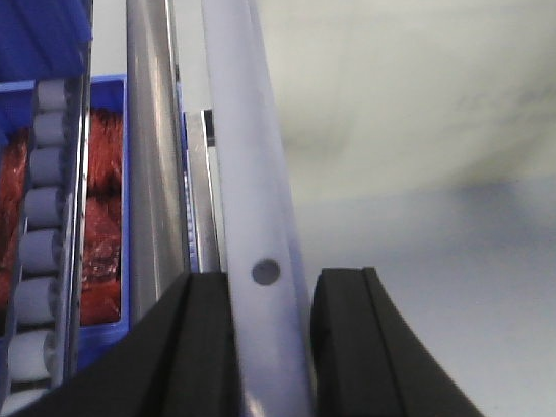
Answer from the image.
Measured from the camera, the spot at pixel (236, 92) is 13.7 cm away.
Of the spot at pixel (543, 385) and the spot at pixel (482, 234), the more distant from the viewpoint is the spot at pixel (482, 234).
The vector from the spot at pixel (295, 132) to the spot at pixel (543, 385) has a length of 20.8 cm.
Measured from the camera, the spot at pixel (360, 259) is 34.2 cm away.
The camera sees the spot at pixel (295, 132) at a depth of 29.7 cm.
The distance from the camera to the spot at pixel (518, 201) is 36.6 cm.
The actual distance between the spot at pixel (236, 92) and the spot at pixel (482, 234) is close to 27.2 cm.
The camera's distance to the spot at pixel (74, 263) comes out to 38.0 cm.
